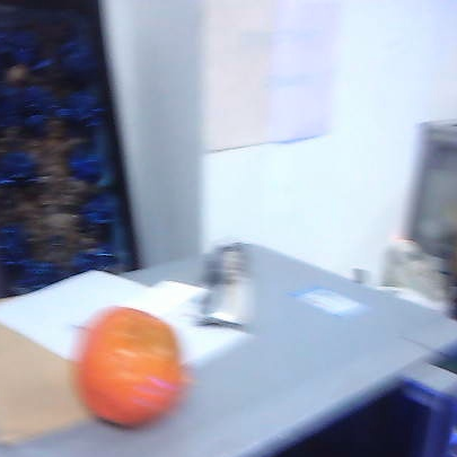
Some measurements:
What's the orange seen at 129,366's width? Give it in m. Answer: 0.076
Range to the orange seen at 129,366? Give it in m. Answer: 0.314
